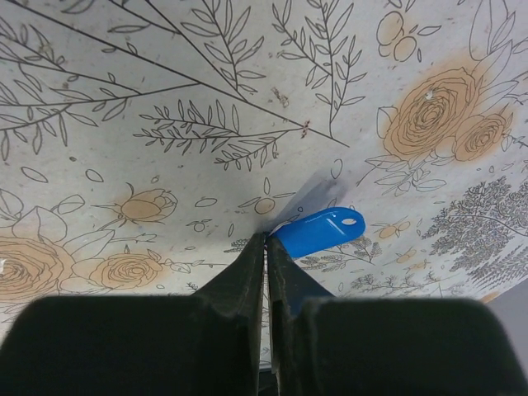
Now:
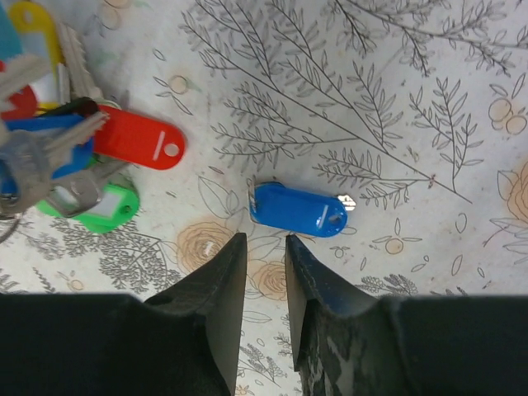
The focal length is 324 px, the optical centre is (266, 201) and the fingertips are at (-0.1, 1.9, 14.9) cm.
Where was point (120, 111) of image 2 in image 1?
out of view
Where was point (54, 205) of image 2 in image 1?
out of view
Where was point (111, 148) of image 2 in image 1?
out of view
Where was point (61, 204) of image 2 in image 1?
out of view
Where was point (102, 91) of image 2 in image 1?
out of view
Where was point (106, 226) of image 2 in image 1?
out of view
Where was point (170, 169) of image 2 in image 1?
out of view
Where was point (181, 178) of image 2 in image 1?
out of view
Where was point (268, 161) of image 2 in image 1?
[50, 135]
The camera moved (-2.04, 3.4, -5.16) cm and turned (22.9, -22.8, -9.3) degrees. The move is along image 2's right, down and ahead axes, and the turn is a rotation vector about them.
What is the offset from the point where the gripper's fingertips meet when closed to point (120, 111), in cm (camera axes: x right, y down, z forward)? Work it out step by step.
Match in image 1: out of view, so can't triangulate
Depth by eye ≈ 14.6 cm
Right of the camera = (x - centre x) · depth / focal length = (120 - 266) · 14.6 / 324 = -6.6 cm
Down from the camera = (y - centre y) · depth / focal length = (111 - 201) · 14.6 / 324 = -4.1 cm
Offset = (right, down, depth) - fingertips = (-6.6, -4.1, 14.6) - (-0.1, 1.9, 14.9) = (-6.5, -6.0, -0.3) cm
Would closing now pinch that exact spot? no
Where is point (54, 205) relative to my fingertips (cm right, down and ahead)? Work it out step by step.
Match in image 1: out of view, so can't triangulate
Depth by eye ≈ 14.0 cm
Right of the camera = (x - centre x) · depth / focal length = (54 - 266) · 14.0 / 324 = -9.2 cm
Down from the camera = (y - centre y) · depth / focal length = (205 - 201) · 14.0 / 324 = 0.2 cm
Offset = (right, down, depth) - fingertips = (-9.2, 0.2, 14.0) - (-0.1, 1.9, 14.9) = (-9.1, -1.7, -0.9) cm
Would closing now pinch that exact spot? no
